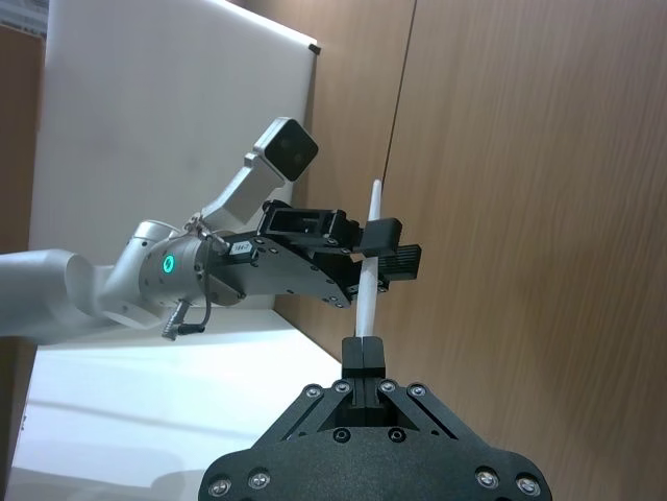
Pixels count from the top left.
estimated 3D distance, the straw at (370, 282) to the spot at (553, 405) (inches) = 15.2
the straw at (370, 282) depth value (inches) = 7.8
lens-to-spot at (67, 296) distance (inches) = 13.3
